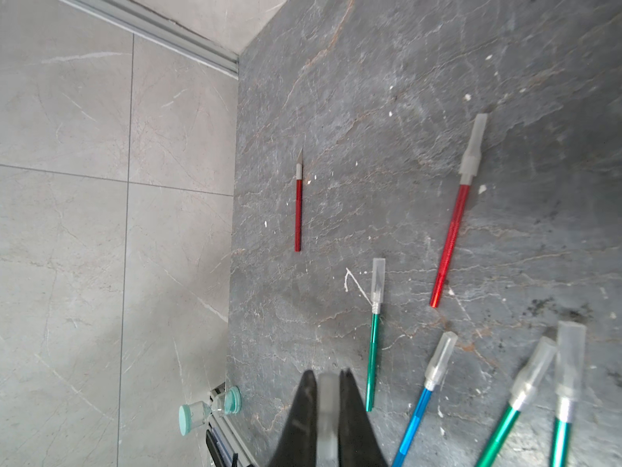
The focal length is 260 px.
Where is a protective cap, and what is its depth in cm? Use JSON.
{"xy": [438, 364], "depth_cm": 20.6}
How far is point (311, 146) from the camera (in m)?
0.350
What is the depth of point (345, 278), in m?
0.297
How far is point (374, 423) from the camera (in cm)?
26.3
